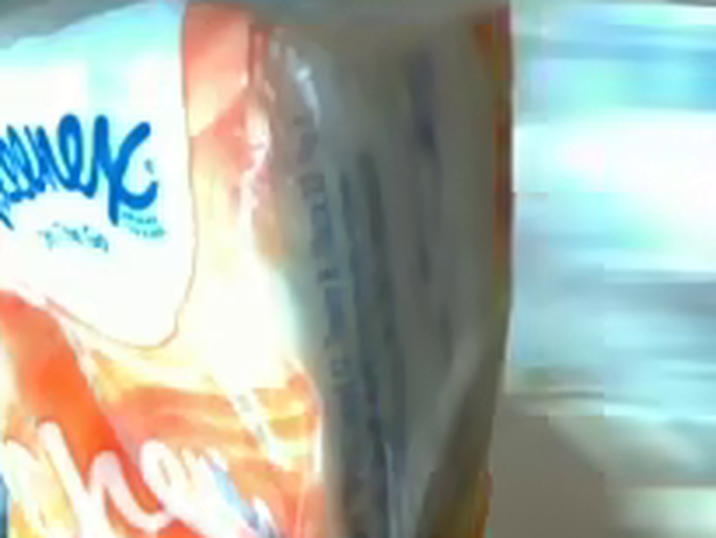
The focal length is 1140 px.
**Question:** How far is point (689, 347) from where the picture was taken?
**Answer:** 19.4 centimetres

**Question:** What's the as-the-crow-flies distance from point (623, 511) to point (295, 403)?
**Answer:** 20.4 centimetres

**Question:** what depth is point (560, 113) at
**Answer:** 20.8 centimetres

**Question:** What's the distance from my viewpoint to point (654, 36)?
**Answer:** 19.1 centimetres

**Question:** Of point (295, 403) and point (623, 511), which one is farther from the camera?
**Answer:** point (623, 511)

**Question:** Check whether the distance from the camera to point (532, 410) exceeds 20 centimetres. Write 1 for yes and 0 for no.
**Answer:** 1

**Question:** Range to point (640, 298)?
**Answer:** 19.9 centimetres

